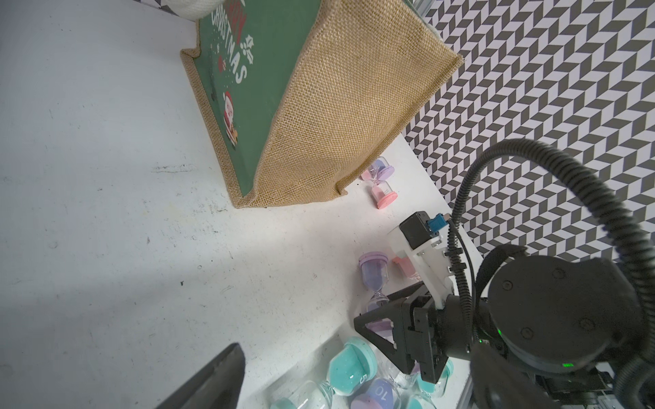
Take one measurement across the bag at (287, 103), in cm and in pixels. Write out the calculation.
Real span ~ 28.6 cm
Endpoints: (198, 103), (424, 103)
Apparent span = 424 - 198 = 226 px
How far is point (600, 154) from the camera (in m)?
0.472
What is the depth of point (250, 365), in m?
0.203
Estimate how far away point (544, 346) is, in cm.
12.0
